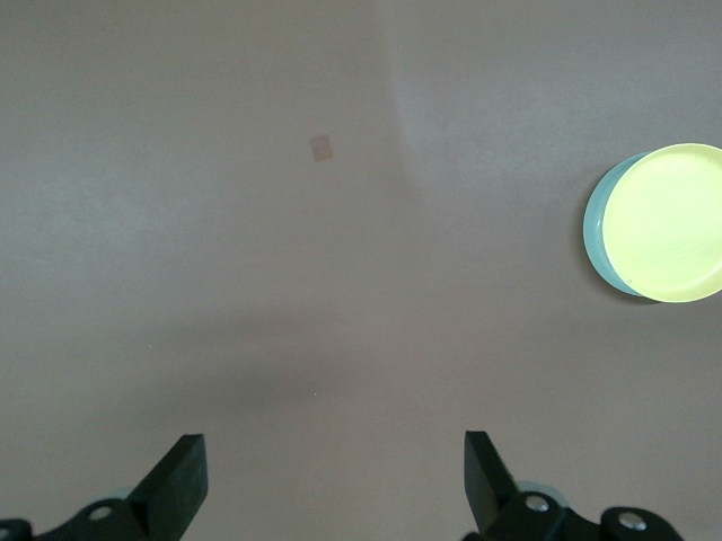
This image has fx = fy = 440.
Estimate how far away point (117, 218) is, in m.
0.556
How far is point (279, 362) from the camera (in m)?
0.574
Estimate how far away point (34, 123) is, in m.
0.544
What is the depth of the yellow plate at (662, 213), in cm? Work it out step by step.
Physical size ≈ 18.0 cm
Edge pixels: (662, 149), (662, 300)
Size in the image = 300 - 149 = 151 px
Distance from the camera = focal length · physical size / size in the image = 440 · 18.0 / 151 = 52.5 cm
